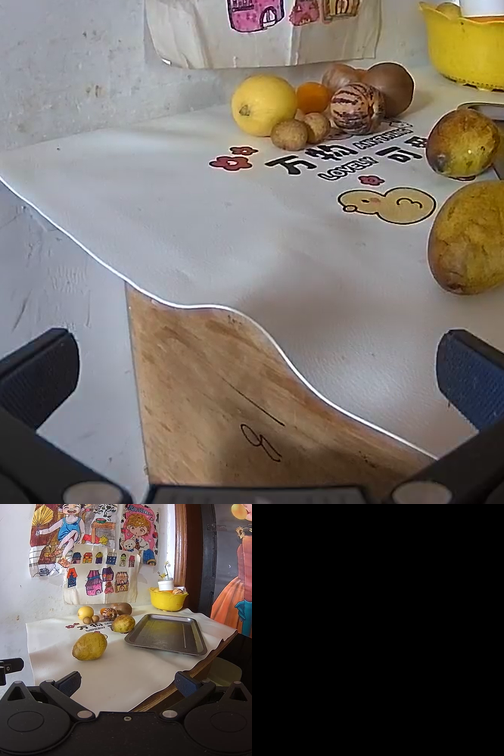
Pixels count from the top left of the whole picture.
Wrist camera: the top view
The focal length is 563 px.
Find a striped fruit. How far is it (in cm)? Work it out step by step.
Location: (356, 109)
Endpoints: (355, 82), (355, 135)
Apparent size = 135 − 82 = 53 px
Actual size ≈ 4.8 cm
Depth = focal length × actual size ÷ apparent size = 563 × 4.8 ÷ 53 = 51.0 cm
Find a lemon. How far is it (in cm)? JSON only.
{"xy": [264, 105], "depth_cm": 46.7}
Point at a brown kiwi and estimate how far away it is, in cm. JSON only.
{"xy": [389, 86], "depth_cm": 55.3}
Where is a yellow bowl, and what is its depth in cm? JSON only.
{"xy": [488, 46], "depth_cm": 67.1}
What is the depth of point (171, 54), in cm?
49.8
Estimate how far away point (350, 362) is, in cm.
22.6
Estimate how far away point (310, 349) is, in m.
0.232
